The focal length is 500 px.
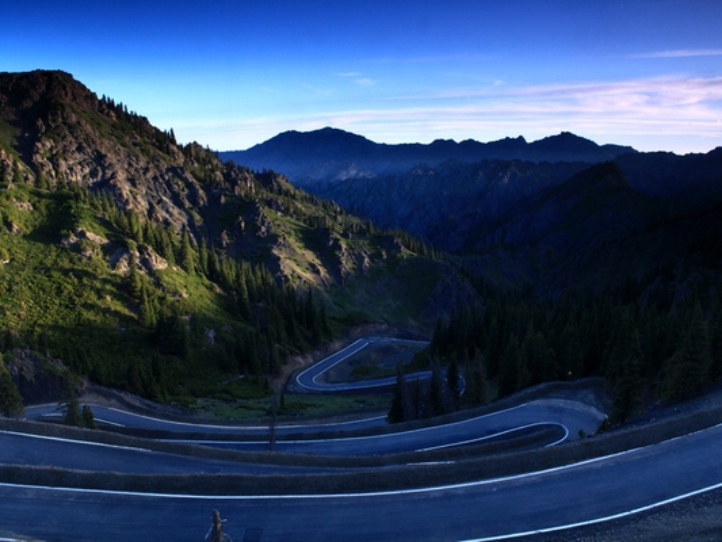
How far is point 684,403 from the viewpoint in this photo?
3877cm

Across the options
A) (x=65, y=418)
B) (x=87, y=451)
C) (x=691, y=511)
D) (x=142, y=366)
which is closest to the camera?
(x=691, y=511)

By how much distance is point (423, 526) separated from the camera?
20.5m

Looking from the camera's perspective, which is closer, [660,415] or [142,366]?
[660,415]

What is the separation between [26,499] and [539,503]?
23.0m

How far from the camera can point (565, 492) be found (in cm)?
2221

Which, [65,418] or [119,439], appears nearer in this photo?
[119,439]

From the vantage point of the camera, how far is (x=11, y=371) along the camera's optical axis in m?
58.7

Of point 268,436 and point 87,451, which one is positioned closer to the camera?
point 87,451

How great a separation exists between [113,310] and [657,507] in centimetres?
7935

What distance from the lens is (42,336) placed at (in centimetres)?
6879

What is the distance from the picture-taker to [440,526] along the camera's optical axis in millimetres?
20349

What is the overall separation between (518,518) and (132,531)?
15987 millimetres

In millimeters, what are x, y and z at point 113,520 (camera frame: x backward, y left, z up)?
(-21393, 10507, -10606)

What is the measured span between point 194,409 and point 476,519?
53957 millimetres

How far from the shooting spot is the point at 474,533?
19873 millimetres

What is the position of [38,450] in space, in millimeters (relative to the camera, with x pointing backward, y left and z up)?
(-31124, 19831, -11054)

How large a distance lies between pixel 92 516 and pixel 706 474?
2779 cm

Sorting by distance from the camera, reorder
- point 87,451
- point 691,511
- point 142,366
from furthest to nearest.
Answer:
point 142,366 → point 87,451 → point 691,511

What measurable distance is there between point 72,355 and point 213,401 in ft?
63.9

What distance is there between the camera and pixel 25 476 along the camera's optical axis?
79.3 feet

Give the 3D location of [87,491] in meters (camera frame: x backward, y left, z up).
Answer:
(-23.27, 12.61, -10.15)

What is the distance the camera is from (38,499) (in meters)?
22.9
